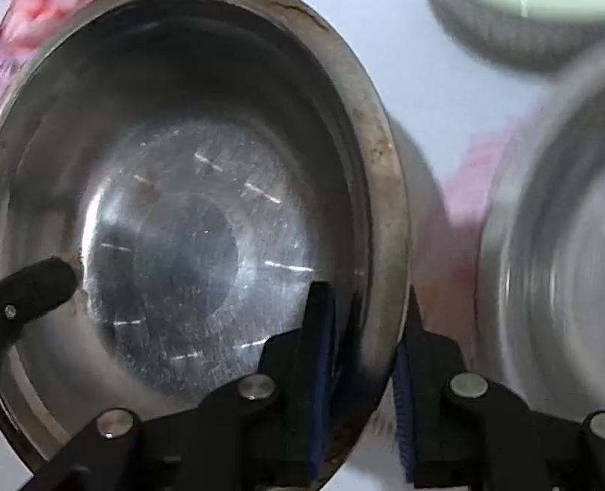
Q1. The surface at (74,92) and the surface at (272,54): which is further from the camera?
A1. The surface at (74,92)

Q2. Report the point-to-point distance between the surface at (74,92) and the steel bowl seen at (176,191).
A2. Approx. 2.3 in

Q3. Camera-to-steel bowl seen at (176,191) range?
A3. Approx. 6.9 in

Q4. Which is at a greater distance from the camera, the surface at (355,490) or the surface at (520,181)?
A4. The surface at (355,490)

